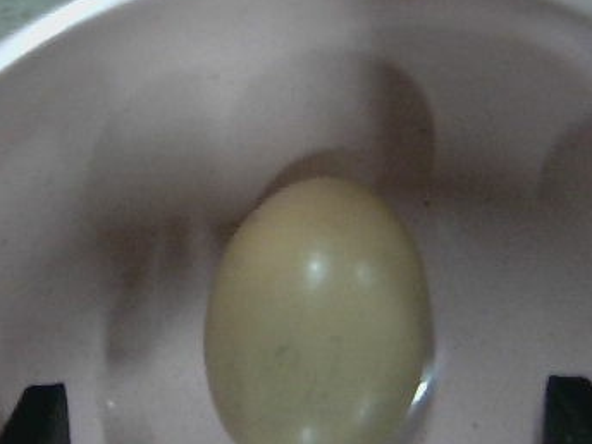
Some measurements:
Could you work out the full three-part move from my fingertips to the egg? 2 mm to the right; 21 mm up; 16 mm back
